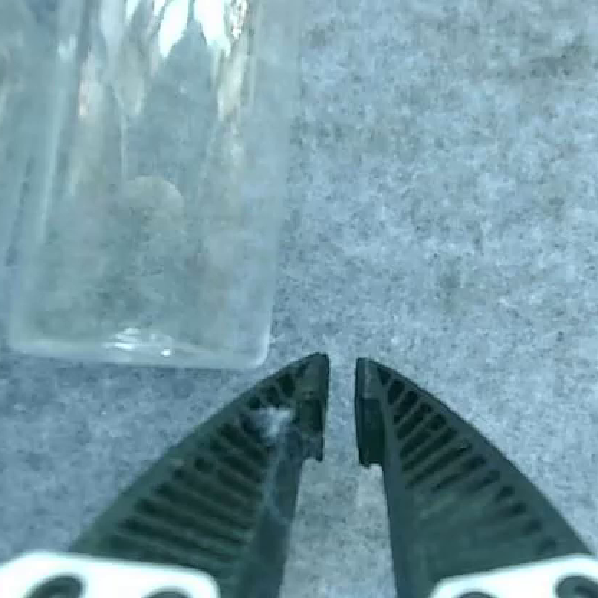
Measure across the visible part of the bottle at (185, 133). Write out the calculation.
Physical size ≈ 4.8 cm
Endpoints: (54, 119), (287, 145)
Size in the image = sqrt((287 - 54)^2 + (145 - 119)^2) = 234 px
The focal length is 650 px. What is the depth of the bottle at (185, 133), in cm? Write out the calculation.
Depth = focal length * physical size / size in the image = 650 * 4.8 / 234 = 13.3 cm
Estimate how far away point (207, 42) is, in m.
0.14
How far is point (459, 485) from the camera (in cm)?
9.1
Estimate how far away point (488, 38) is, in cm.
14.4
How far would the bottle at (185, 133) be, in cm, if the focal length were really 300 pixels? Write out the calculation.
Depth = focal length * physical size / size in the image = 300 * 4.8 / 234 = 6.2 cm
